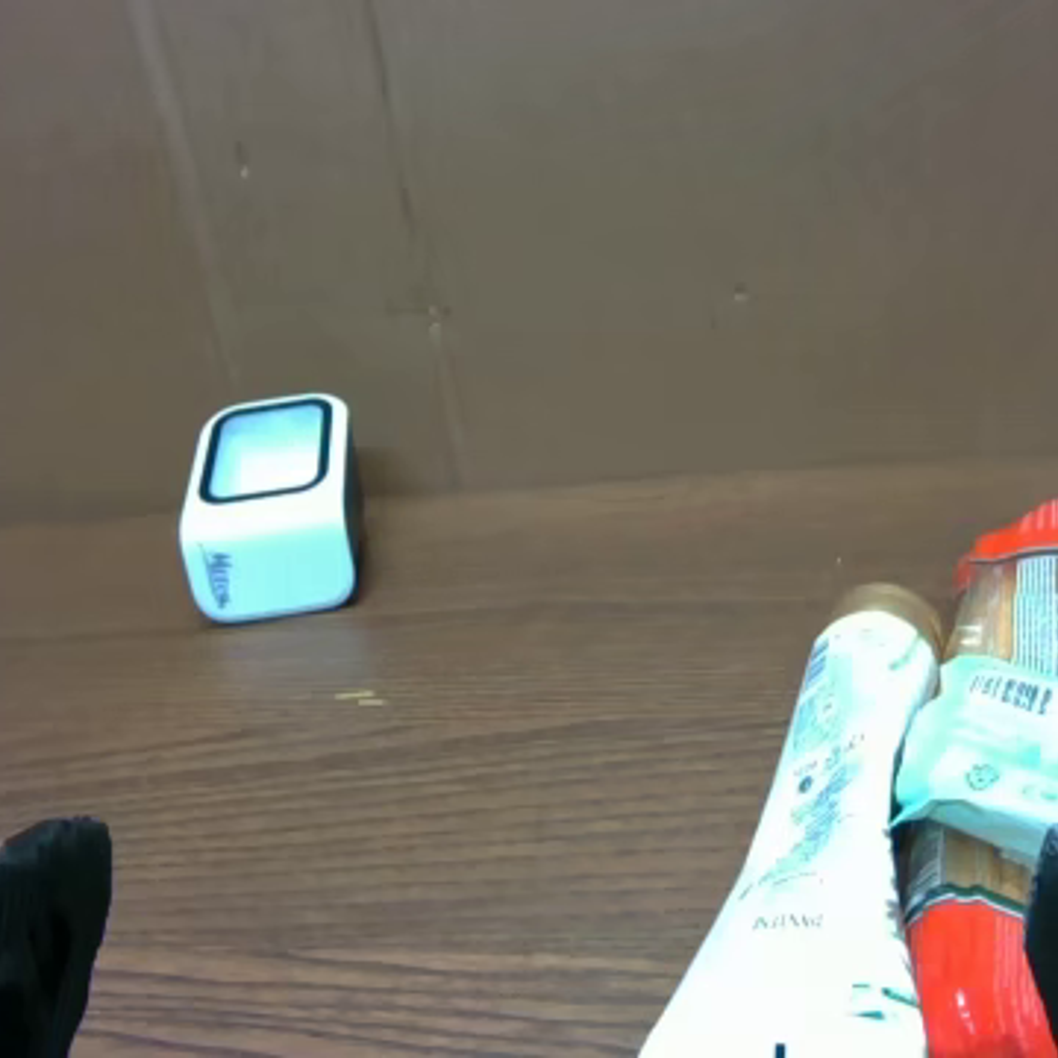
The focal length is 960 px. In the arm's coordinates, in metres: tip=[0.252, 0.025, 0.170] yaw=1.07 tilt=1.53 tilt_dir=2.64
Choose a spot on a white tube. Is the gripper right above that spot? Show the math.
White tube: at (794, 988)
Spot straight below the gripper: below the image
Offset right in the image ≈ 0.041 m
Offset up in the image ≈ 0.094 m
Image right, in the arm's axes = (cos(yaw), sin(yaw)) = (cos(1.07), sin(1.07)) = (0.480, 0.877)
Image up, in the arm's axes = (-sin(yaw), cos(yaw)) = (-0.877, 0.480)
Move = offset right × image right + offset up × image up = 0.041 × (0.480, 0.877) + 0.094 × (-0.877, 0.480) = (-0.063, 0.081) m
Target = tip + move = (0.252, 0.025) + (-0.063, 0.081) = (0.189, 0.106) m
Length of the move = √((-0.063)² + 0.081²) = 0.103 m
Lined up (within 0.02 m)? 0.103 ≥ 0.02, so no
